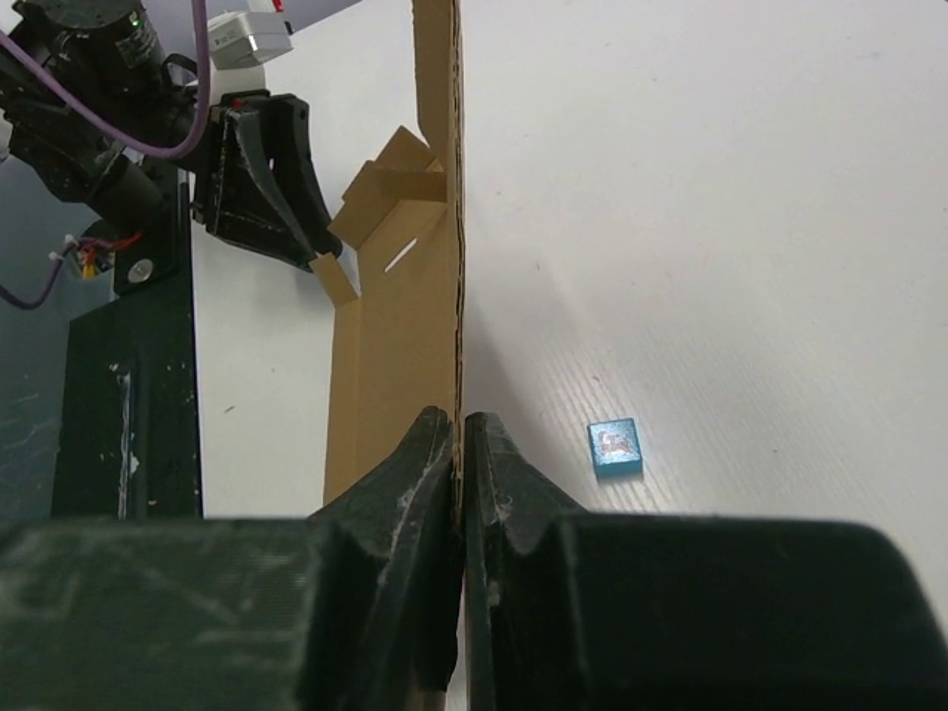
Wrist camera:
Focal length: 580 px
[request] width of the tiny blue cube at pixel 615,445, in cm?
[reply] 2.9
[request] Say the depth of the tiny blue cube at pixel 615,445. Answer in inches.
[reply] 13.8
